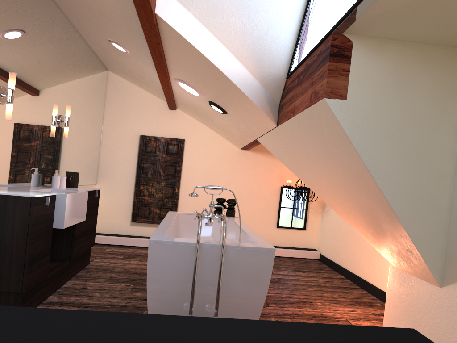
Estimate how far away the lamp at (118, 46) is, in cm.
395.7
